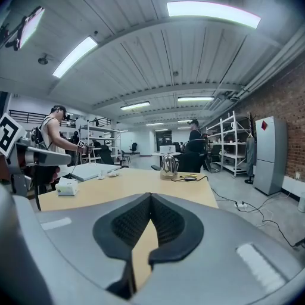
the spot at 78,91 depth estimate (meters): 1.97
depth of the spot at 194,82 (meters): 2.10
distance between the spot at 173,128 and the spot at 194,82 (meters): 2.83
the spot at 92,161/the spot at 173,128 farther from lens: spot at 173,128
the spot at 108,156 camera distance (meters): 2.29
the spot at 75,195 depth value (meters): 0.44
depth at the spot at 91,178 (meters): 0.83
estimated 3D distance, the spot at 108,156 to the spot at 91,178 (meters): 1.58
